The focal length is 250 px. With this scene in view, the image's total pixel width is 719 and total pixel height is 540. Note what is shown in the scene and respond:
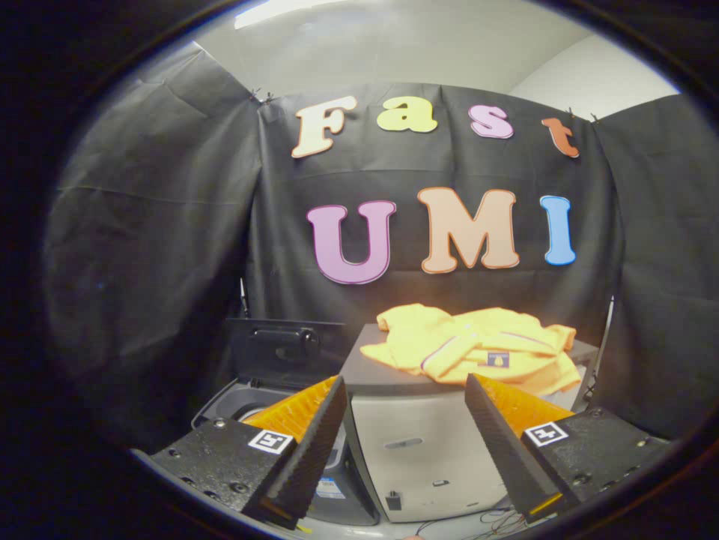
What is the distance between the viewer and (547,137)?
2.094 feet

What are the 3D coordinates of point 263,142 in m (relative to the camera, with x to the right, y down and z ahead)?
(-0.414, -0.575, 0.799)

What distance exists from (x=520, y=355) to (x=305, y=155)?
0.907 meters

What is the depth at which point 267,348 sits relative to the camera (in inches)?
22.62

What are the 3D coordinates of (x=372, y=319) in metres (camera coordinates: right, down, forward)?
(0.041, 0.188, 0.809)

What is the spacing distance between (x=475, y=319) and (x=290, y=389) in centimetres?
51.6

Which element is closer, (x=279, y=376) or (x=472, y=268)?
(x=279, y=376)

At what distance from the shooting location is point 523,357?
21.8 centimetres

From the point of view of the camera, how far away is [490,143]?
26.88 inches

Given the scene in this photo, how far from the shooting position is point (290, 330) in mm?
566

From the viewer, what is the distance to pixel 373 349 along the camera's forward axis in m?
0.347

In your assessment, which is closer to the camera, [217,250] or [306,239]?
[217,250]

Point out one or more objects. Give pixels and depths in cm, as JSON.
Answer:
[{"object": "grey cabinet", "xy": [424, 442], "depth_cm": 24.7}, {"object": "washing machine", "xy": [252, 401], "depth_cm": 54.8}]

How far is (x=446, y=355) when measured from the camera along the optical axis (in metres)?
0.262

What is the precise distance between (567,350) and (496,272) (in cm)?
51.2

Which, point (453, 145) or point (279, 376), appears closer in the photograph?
point (279, 376)

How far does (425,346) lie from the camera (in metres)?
0.309

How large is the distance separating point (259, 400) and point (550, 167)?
4.371 feet
